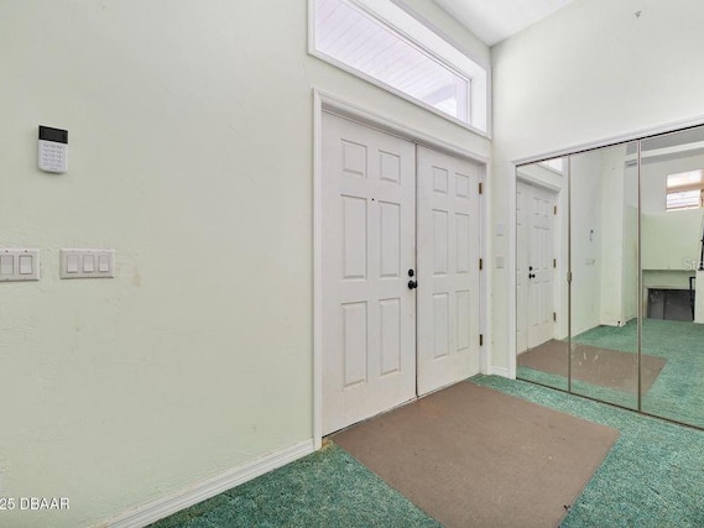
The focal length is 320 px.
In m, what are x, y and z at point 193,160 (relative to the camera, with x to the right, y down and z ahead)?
(-0.73, -0.48, 1.54)

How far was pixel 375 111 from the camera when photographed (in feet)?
7.24

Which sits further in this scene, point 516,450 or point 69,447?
point 516,450

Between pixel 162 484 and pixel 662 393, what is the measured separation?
127 inches

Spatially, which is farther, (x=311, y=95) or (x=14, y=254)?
(x=311, y=95)

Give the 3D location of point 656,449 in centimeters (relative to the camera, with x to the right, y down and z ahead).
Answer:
(176, 107, 180)

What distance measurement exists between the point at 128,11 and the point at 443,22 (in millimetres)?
2321

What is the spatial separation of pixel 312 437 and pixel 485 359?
6.38 ft

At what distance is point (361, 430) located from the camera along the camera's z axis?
2.13 metres

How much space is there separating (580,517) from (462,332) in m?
1.66

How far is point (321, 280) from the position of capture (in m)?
1.95

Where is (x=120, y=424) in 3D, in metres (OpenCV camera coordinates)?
(-0.95, 0.66, 1.38)

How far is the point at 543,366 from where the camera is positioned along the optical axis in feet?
9.36

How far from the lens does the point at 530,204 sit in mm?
2924

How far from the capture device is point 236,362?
1662mm

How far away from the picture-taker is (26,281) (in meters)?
1.22

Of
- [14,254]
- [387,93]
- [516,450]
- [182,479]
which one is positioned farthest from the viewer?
[387,93]

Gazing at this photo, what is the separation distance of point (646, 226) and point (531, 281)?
37.1 inches

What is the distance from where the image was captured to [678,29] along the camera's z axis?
205 cm

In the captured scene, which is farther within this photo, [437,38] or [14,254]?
[437,38]

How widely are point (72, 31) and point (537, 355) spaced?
3.66m

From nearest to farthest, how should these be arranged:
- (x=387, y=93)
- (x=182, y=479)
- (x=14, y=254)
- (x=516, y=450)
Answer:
(x=14, y=254), (x=182, y=479), (x=516, y=450), (x=387, y=93)

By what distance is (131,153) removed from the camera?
1.40 m
